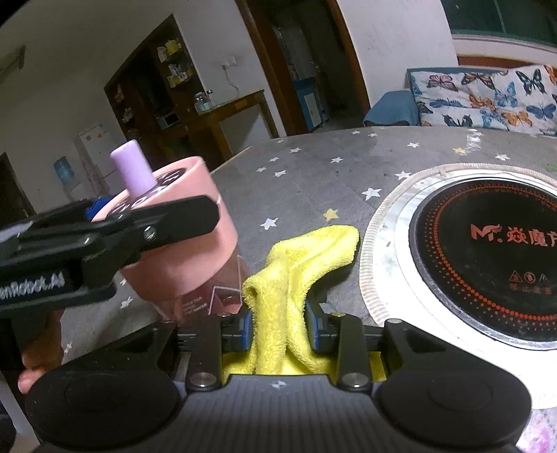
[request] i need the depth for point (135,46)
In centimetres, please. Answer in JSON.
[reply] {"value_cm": 230.3}
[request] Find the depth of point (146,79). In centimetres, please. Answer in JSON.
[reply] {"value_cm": 298.0}
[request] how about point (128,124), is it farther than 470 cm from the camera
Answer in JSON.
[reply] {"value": false}
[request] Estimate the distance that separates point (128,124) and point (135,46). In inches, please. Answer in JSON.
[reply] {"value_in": 56.7}
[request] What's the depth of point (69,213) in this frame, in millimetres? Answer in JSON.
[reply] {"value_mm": 144}
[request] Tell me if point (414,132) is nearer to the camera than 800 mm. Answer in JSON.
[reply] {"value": true}
